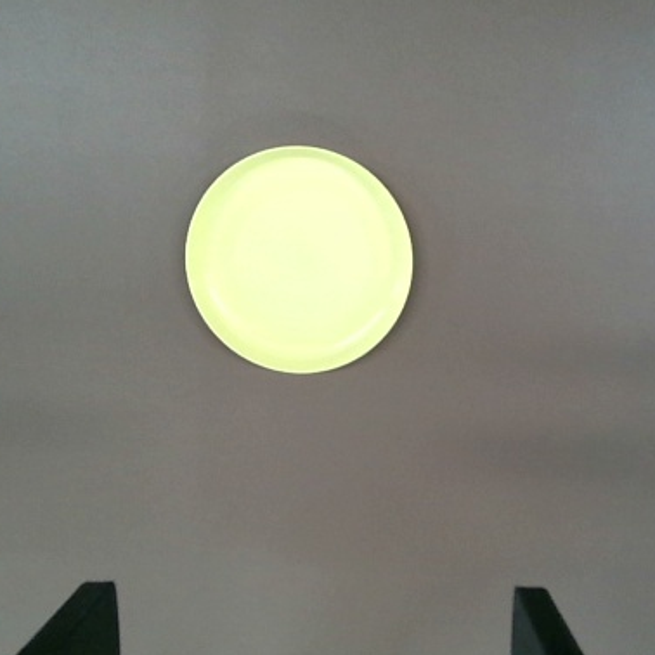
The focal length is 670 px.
1. What horizontal-and-vertical displacement aligns the gripper with the yellow plate near (298, 245)?
4.1 cm left and 10.8 cm up to line up with the yellow plate near (298, 245).
2. How far does the yellow plate near (298, 245) lie from the point of view of this shot?
About 55.5 cm from the camera.
